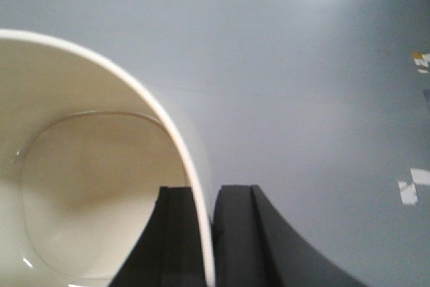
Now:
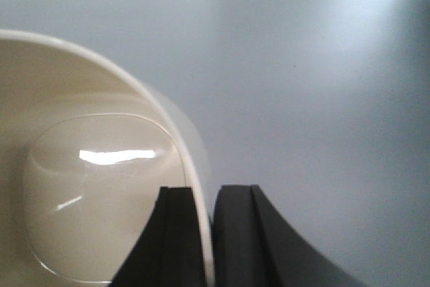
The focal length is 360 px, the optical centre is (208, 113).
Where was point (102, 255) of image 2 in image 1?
[119, 204]
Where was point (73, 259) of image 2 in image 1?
[93, 207]
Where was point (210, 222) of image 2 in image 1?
on the gripper
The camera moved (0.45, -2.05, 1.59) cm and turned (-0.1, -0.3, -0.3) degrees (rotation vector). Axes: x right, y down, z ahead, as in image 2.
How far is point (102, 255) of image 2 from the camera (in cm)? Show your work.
Match in image 1: (119, 204)
Lens distortion: small
Without the rotation = (119, 204) rotated by (0.1, 0.3, 0.3) degrees = (121, 203)
Shift in y = 203 - 255 = -52 px
Pixels from centre = 203 - 113 = 90 px
Depth = (focal length * move down - pixels from centre * move ahead) / shift = (360 * (-2.05) - 90 * 1.59) / (-52) = (-738 - 143.1) / (-52) = -881.1 / (-52) = 16.9 cm
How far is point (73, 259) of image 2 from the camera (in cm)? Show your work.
Match in image 1: (93, 207)
Lens distortion: small
Without the rotation = (93, 207) rotated by (0.1, 0.3, 0.3) degrees = (95, 206)
Shift in y = 206 - 259 = -53 px
Pixels from centre = 206 - 113 = 93 px
Depth = (focal length * move down - pixels from centre * move ahead) / shift = (360 * (-2.05) - 93 * 1.59) / (-53) = (-738 - 147.87) / (-53) = -885.87 / (-53) = 16.7 cm
